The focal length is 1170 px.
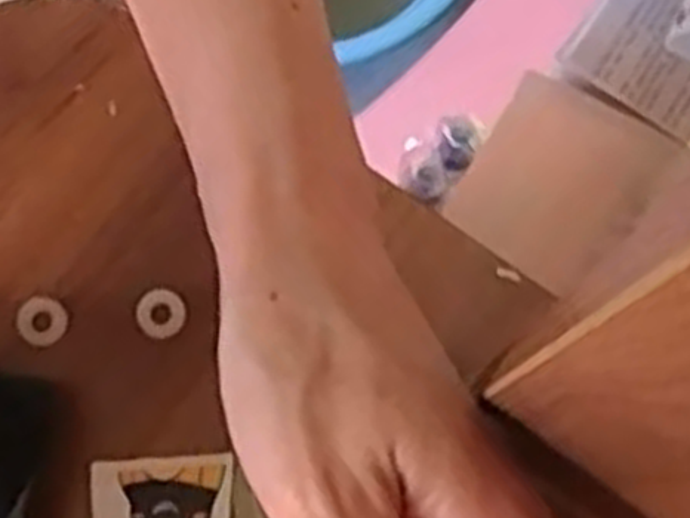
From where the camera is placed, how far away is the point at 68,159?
14.39 inches

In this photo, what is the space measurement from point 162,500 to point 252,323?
0.12 meters

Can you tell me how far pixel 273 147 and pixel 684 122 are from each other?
511mm

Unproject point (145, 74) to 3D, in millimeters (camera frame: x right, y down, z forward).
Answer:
(-63, -58, 370)

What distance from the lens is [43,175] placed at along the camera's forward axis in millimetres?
365

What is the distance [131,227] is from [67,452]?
7.0 centimetres

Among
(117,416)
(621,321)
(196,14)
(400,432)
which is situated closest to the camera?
(621,321)

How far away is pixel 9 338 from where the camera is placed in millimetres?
352

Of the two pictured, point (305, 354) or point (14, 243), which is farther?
point (14, 243)

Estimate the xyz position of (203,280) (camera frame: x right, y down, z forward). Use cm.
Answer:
(-4.3, 0.7, 35.5)

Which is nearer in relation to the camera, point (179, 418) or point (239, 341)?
point (239, 341)

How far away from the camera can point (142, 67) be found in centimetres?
37.2

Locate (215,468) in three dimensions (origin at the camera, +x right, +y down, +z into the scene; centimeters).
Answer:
(-3.8, 6.1, 34.3)

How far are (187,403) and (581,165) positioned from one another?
1.192 feet

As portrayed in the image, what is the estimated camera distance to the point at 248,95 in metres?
0.26

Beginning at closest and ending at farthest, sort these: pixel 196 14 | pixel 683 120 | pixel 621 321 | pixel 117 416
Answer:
pixel 621 321 < pixel 196 14 < pixel 117 416 < pixel 683 120

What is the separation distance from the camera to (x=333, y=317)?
0.24 m

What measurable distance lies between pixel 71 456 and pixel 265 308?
0.410 feet

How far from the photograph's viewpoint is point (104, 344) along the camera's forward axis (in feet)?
1.15

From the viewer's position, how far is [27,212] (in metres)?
0.36

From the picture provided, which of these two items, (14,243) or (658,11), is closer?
(14,243)

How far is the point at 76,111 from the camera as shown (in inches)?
14.49
